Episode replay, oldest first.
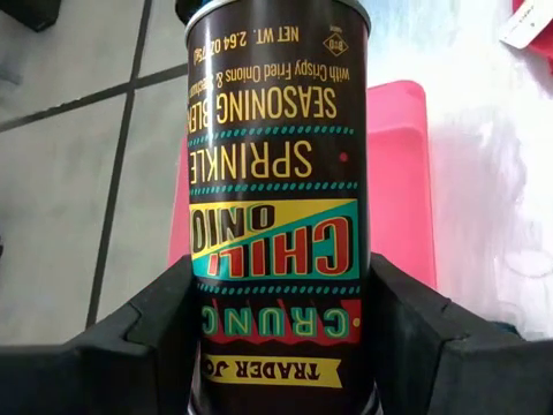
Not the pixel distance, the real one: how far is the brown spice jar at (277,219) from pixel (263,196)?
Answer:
0.6cm
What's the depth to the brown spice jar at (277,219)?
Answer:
7.8cm
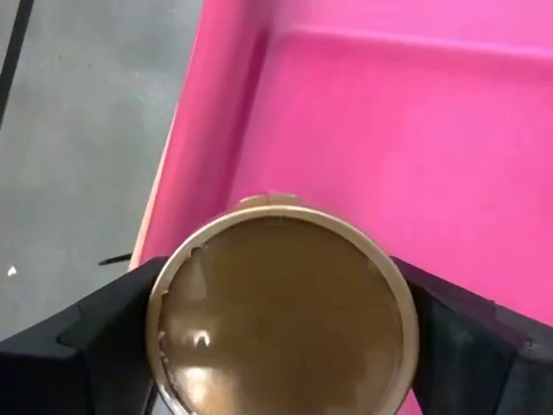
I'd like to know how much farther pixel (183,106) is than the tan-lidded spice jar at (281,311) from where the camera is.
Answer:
7.7cm
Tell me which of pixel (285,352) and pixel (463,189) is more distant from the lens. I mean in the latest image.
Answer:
pixel (463,189)
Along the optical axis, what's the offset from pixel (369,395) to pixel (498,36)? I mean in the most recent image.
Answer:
10.6cm
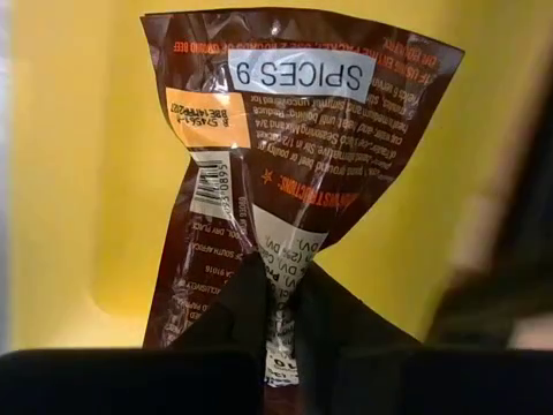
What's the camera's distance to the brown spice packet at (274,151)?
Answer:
8.8cm
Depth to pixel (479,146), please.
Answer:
22.3cm
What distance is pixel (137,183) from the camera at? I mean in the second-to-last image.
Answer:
120.1cm
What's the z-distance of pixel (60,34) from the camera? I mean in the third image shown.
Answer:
19.7cm
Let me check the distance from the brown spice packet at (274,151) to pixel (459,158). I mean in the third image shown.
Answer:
17.4cm
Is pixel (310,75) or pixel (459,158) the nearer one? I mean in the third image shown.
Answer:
pixel (310,75)
